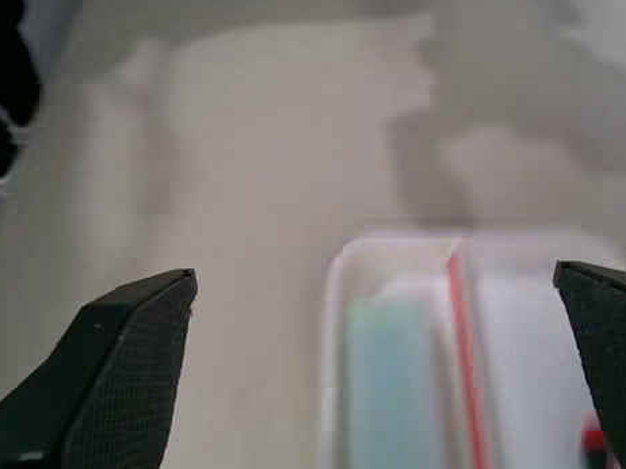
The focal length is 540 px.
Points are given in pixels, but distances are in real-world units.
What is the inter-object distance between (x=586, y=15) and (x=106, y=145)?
23.6 centimetres

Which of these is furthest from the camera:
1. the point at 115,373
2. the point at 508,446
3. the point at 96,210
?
the point at 96,210

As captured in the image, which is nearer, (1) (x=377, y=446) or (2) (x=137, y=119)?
(1) (x=377, y=446)

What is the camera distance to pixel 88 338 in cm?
7.0

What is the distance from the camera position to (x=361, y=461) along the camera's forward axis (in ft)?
0.493

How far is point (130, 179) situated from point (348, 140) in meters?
0.090

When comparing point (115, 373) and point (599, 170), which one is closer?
point (115, 373)

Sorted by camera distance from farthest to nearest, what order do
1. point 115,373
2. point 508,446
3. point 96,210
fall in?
point 96,210 → point 508,446 → point 115,373

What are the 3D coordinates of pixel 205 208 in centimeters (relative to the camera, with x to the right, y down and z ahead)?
(-4.1, -1.0, 20.8)

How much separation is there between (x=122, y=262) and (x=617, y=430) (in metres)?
0.167

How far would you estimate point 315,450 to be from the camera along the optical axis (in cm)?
15.3

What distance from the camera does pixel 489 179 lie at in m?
0.207

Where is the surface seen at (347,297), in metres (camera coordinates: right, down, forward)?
(0.012, 0.021, 0.178)

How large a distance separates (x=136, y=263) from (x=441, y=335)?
0.110m

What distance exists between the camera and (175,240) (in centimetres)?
20.1

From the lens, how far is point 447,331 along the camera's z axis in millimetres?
170

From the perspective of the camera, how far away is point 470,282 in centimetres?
17.7

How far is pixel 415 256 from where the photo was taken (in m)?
0.185

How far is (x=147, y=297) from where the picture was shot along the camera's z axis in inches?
3.23

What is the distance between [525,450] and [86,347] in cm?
12.8

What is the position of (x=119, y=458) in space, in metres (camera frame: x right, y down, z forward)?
(-0.024, 0.028, 0.067)

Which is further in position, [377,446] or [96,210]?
[96,210]
